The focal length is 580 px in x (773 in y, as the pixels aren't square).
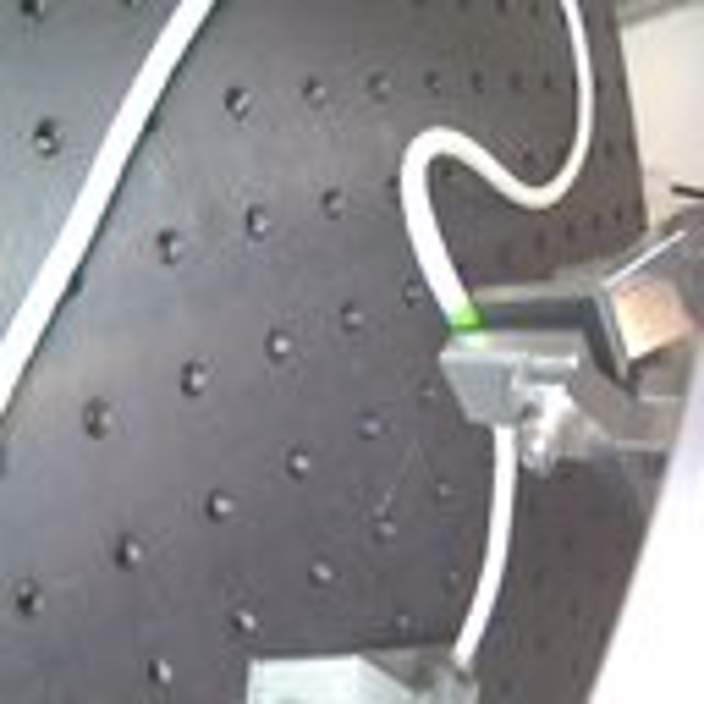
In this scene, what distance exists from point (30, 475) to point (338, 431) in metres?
0.082

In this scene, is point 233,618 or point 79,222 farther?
point 233,618

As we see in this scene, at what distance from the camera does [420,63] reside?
0.180 m

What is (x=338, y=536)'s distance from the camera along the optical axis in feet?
0.526

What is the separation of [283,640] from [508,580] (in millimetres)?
99

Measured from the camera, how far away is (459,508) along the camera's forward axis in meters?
0.191

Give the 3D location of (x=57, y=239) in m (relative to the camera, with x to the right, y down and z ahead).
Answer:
(-0.063, -0.018, 0.115)

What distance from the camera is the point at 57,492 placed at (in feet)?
0.378

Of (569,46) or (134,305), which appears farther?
(569,46)

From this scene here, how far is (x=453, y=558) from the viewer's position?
18.9 cm

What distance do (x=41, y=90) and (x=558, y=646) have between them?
0.246 metres

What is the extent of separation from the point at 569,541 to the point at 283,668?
0.146m

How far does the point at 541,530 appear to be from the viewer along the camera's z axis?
0.222 m

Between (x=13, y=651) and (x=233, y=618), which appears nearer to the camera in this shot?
(x=13, y=651)

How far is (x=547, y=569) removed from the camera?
8.85 inches

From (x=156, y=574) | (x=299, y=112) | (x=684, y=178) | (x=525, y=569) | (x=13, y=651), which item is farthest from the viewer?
(x=684, y=178)

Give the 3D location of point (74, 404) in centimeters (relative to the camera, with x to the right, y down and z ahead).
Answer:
(-6.0, 0.9, 11.8)

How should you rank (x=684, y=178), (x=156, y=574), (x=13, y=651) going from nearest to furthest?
(x=13, y=651)
(x=156, y=574)
(x=684, y=178)

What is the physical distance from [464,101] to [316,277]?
8.0cm

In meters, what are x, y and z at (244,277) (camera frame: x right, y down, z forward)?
(-0.026, -0.014, 0.143)

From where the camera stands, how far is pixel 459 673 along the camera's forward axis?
6.15 inches

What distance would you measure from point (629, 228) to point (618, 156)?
0.028 m

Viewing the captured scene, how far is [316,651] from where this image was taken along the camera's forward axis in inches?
6.14
